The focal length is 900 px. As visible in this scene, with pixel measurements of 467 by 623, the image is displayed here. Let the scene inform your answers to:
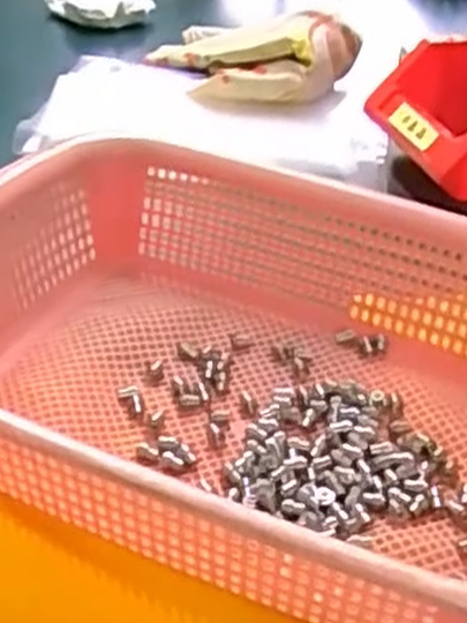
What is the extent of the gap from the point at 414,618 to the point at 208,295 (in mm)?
232

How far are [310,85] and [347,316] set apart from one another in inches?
11.50

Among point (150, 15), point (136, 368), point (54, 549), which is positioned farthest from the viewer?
point (150, 15)

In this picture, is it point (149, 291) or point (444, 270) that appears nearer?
point (444, 270)

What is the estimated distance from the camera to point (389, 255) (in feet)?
1.482

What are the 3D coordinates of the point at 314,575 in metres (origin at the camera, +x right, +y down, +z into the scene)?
(0.027, 0.088, 0.297)

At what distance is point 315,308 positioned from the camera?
47.7 cm

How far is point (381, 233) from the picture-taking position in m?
0.448

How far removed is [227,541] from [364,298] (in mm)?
197

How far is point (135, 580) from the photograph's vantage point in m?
0.343

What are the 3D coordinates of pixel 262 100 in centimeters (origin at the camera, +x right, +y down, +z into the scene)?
(2.2, -16.3, 70.8)

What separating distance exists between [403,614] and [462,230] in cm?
20.0

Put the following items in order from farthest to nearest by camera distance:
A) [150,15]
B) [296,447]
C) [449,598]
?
[150,15] > [296,447] > [449,598]

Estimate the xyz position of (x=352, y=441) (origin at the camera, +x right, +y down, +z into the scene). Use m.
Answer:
(0.053, 0.058, 0.404)

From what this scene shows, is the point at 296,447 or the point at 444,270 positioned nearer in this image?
the point at 296,447

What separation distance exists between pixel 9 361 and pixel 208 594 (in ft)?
0.514

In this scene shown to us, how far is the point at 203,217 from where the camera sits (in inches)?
19.04

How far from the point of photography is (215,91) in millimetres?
704

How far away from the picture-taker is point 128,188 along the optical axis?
504mm

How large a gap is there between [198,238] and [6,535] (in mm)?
198

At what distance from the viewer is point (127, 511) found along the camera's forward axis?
32.2 centimetres

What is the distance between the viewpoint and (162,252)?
0.498m

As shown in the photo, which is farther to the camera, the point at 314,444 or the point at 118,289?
the point at 118,289
